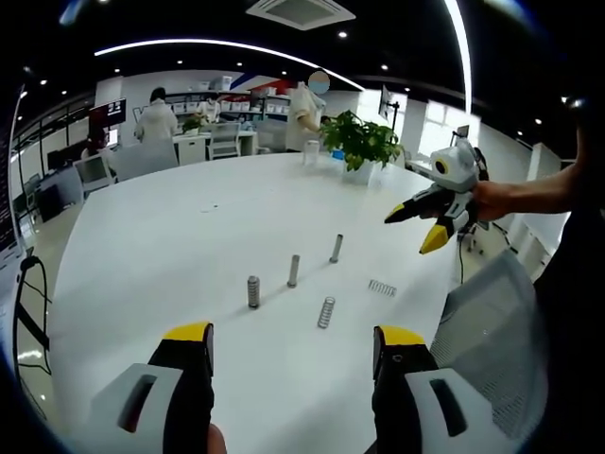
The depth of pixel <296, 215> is 21.1in.
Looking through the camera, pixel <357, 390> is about 7.0in away.
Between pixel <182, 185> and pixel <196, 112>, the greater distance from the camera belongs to pixel <196, 112>.
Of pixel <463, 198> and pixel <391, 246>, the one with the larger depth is pixel <391, 246>.
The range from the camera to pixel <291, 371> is 7.8in.
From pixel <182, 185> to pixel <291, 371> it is 28.3in.
